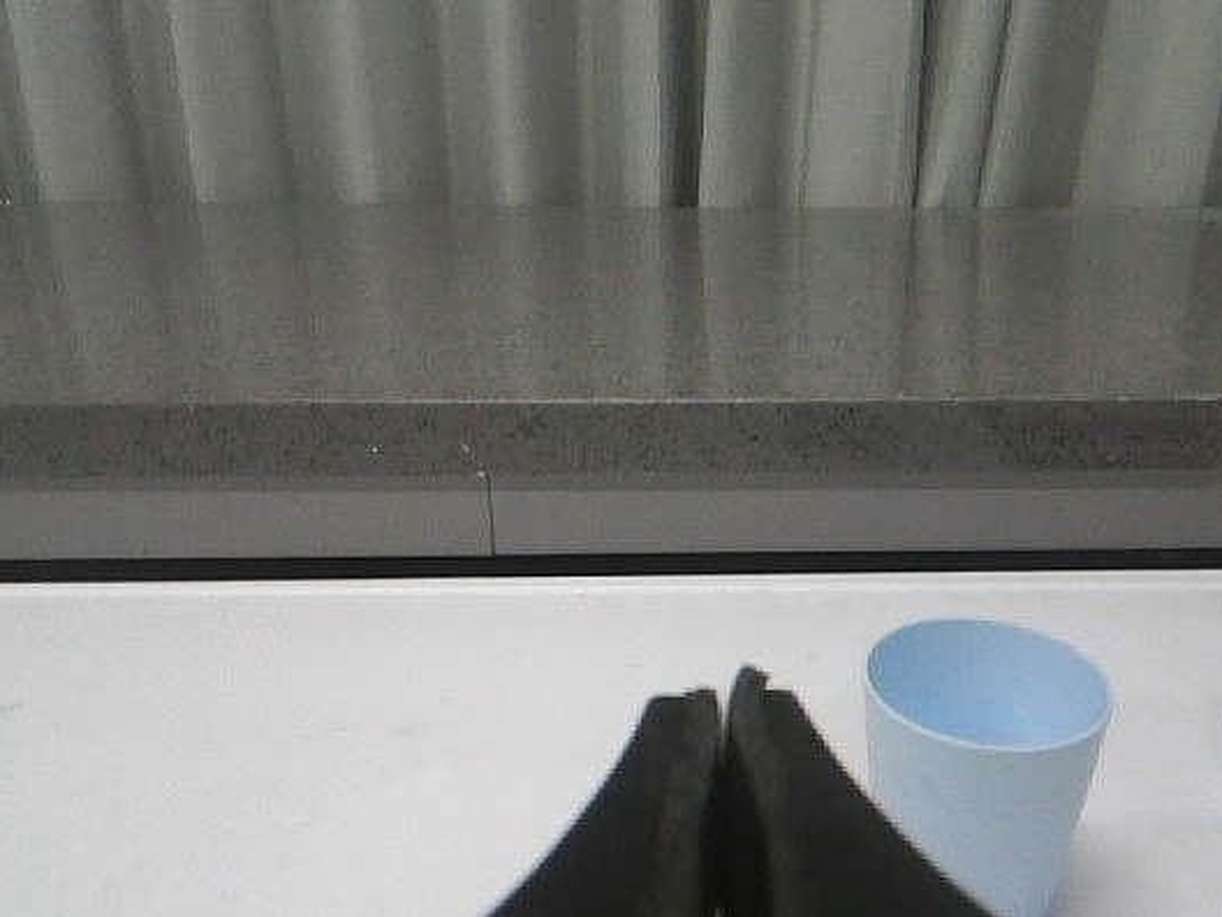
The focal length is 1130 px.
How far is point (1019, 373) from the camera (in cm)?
60.2
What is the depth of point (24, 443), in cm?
55.5
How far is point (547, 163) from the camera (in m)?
1.153
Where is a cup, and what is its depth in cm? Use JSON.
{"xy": [987, 712], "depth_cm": 39.8}
